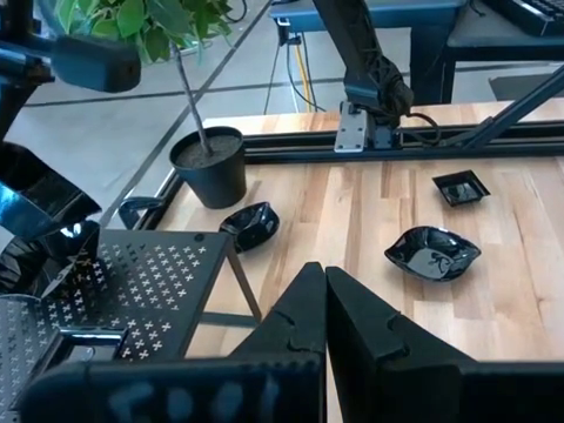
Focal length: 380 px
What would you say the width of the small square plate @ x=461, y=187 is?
6.2 centimetres wide.
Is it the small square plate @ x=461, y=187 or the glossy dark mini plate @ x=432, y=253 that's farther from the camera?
The small square plate lies farther out.
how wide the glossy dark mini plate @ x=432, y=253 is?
Around 8.6 centimetres across.
